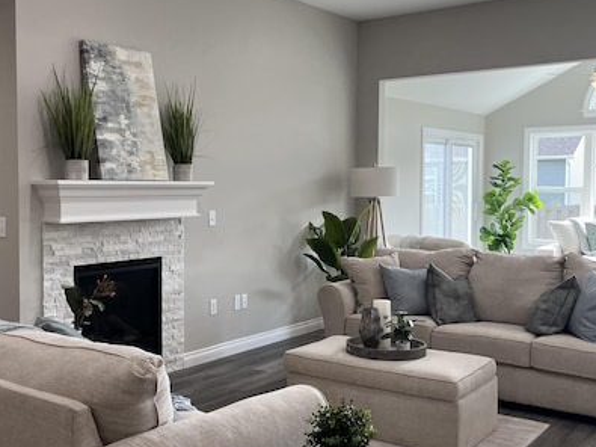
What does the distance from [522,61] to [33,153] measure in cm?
432

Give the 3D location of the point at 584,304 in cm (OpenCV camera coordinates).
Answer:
(169, 48, 457)

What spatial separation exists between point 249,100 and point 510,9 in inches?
97.7

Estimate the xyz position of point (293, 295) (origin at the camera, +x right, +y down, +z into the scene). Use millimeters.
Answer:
(-46, 645, 6674)

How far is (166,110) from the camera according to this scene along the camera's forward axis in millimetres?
5181

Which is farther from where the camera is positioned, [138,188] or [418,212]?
[418,212]

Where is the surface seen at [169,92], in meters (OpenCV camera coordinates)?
(-0.92, -0.93, 5.22)

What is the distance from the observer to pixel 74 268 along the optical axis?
4527 mm

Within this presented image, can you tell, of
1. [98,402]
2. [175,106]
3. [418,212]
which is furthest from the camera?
[418,212]

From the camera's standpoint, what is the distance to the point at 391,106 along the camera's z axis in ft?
29.8

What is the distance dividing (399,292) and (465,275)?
49 cm

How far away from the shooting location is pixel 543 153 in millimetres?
11364

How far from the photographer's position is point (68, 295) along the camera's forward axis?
136 inches

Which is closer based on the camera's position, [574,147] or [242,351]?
[242,351]

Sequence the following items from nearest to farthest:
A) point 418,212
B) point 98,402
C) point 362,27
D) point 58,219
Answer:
point 98,402 → point 58,219 → point 362,27 → point 418,212

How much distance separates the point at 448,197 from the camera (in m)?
10.7

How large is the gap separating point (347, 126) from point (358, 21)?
105cm

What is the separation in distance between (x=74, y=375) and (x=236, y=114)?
401 centimetres

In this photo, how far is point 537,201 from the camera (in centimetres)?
1095

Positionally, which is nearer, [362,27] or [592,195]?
[362,27]

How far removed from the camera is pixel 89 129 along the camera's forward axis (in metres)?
4.40

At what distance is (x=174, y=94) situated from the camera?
5.26 m

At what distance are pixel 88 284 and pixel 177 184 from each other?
910 millimetres
